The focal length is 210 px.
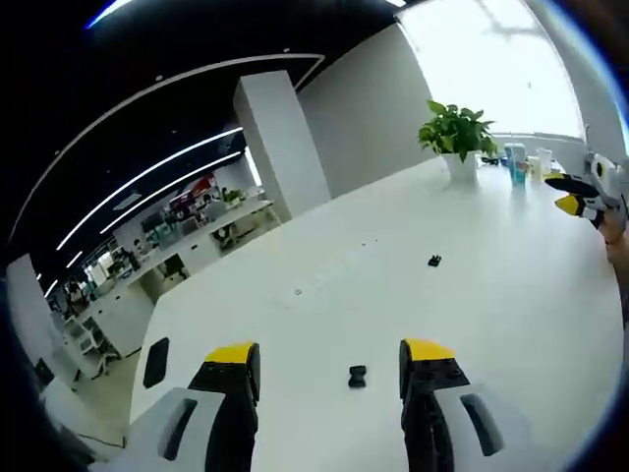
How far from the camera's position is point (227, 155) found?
3.77m

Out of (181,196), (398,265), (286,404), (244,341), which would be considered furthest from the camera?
(181,196)

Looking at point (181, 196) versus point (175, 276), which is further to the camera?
point (181, 196)

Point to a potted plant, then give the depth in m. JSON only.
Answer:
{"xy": [455, 133], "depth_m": 0.586}

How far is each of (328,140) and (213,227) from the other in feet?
6.71

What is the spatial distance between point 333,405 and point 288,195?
2404mm

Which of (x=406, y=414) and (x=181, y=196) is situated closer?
(x=406, y=414)

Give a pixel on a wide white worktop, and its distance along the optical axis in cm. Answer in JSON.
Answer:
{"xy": [491, 296], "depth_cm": 22.0}

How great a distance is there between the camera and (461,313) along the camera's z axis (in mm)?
225

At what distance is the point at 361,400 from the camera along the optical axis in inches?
6.95

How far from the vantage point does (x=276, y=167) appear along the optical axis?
7.422ft

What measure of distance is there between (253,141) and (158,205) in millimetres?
2776

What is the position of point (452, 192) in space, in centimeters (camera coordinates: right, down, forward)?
(45.9, -19.3, 62.5)

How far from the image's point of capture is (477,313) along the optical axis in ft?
0.69

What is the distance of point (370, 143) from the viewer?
7.659ft

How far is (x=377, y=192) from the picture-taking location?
92.3 centimetres

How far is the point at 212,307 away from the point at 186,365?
7.58 inches

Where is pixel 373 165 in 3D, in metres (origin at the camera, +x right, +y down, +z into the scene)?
(0.638, -1.031, 2.479)

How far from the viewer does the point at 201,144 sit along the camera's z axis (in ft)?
10.55
